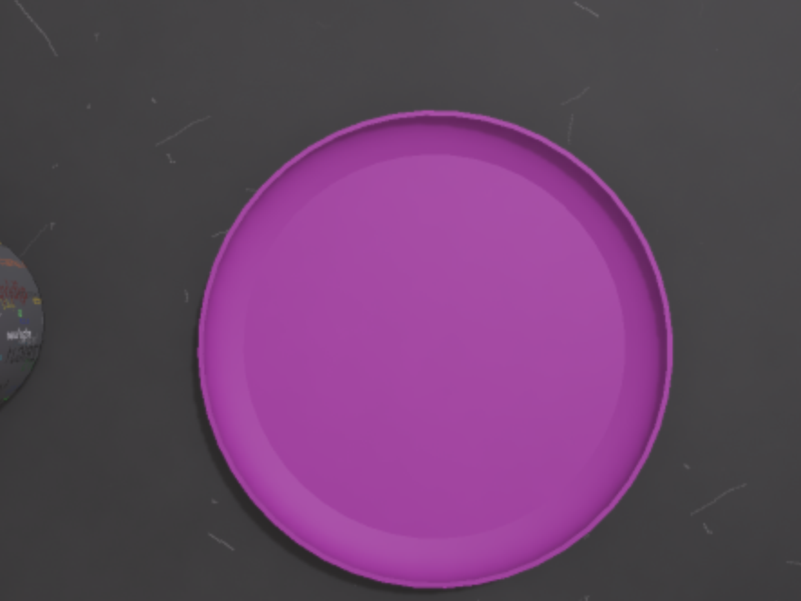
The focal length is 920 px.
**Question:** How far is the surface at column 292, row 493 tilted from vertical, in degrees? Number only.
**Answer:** 66

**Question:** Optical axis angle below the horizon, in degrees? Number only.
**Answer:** 89

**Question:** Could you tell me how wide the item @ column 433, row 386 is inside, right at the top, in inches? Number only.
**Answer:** 6

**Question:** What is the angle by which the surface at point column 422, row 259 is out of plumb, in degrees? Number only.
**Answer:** 90

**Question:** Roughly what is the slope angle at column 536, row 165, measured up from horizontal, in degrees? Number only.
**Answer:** 27

